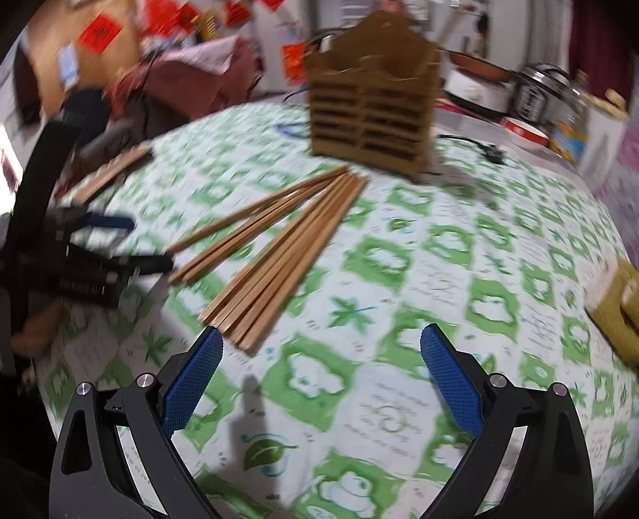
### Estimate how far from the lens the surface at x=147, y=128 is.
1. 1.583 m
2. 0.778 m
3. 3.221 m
1

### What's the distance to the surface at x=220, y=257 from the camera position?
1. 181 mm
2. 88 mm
1

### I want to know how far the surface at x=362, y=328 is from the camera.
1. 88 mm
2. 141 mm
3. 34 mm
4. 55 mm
2

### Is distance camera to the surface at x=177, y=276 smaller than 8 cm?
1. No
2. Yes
1

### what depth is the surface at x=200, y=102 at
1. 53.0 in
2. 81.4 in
1

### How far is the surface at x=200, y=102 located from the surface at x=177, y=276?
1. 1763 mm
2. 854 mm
1

